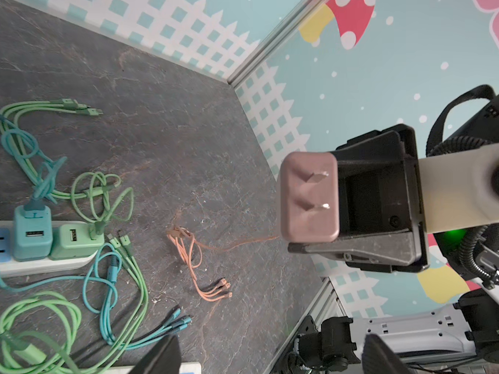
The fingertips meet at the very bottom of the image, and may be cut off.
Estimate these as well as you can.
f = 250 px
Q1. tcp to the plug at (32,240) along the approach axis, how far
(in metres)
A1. Roughly 0.137 metres

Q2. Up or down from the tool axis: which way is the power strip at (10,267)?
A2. Down

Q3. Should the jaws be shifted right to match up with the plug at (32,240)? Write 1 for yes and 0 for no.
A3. 0

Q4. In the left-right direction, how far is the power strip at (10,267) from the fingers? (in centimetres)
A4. Left: 25.9 centimetres

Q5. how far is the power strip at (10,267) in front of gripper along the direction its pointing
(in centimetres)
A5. Roughly 14.0 centimetres

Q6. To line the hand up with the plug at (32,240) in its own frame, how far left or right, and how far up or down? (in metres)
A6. Left: 0.221 metres; down: 0.042 metres

